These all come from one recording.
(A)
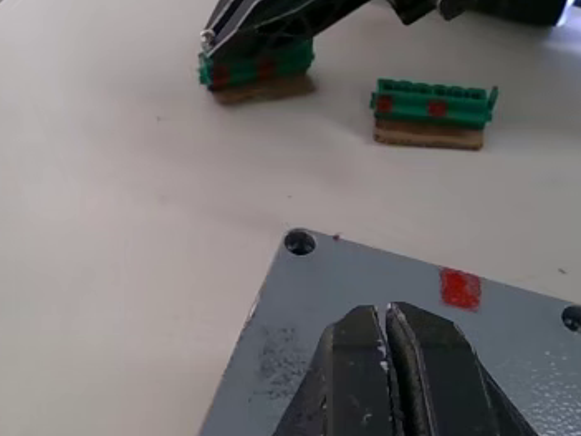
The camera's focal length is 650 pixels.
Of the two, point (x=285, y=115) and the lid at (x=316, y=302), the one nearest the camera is the lid at (x=316, y=302).
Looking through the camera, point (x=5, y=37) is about 27.9 cm away.
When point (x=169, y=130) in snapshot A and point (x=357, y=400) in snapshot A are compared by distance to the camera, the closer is point (x=357, y=400) in snapshot A.
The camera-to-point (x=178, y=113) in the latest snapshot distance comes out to 24.8 cm.
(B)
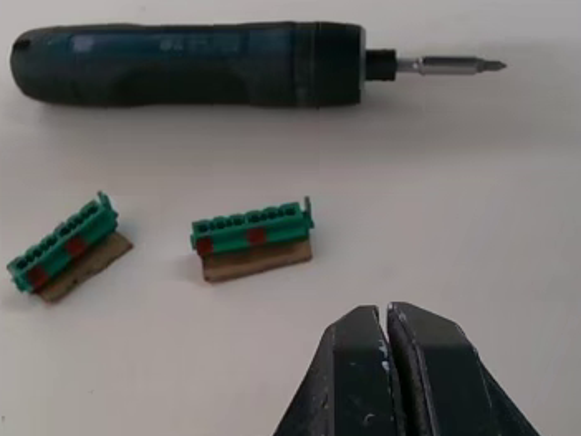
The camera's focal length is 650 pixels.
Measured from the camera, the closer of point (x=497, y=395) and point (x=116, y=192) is point (x=497, y=395).
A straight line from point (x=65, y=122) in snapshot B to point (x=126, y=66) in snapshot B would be 4.4 cm long.
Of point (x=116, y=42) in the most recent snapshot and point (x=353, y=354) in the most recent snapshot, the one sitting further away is point (x=116, y=42) in the most recent snapshot.
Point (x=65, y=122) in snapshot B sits 31.4 cm from the camera.
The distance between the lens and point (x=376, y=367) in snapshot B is 7.2 cm.
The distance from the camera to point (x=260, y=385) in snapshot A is 12.5 cm.
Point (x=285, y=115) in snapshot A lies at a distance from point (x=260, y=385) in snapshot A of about 14.3 cm.
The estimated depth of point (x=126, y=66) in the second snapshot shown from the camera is 29.5 cm.
